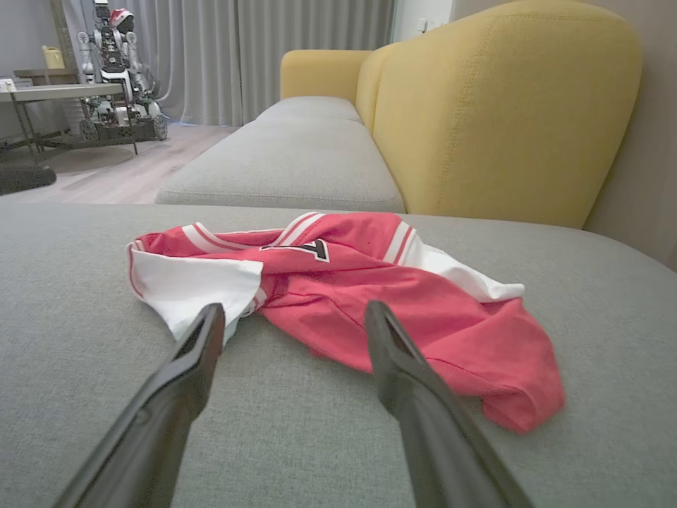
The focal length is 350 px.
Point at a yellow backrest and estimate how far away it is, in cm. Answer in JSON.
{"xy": [508, 89], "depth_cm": 54.9}
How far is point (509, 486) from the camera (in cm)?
5.5
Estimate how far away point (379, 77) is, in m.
1.528
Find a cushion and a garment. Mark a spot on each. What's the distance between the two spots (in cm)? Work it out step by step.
Cushion: pixel (1, 350), depth: about 27.6 cm
Garment: pixel (302, 274), depth: about 28.6 cm
Offset across the image: about 25.1 cm
Depth offset = 28.6 - 27.6 = 1.0 cm
Total distance = sqrt(offset across the image^2 + depth offset^2) = sqrt(25.1^2 + 1.0^2) = 25.1 cm
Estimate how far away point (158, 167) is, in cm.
220.5
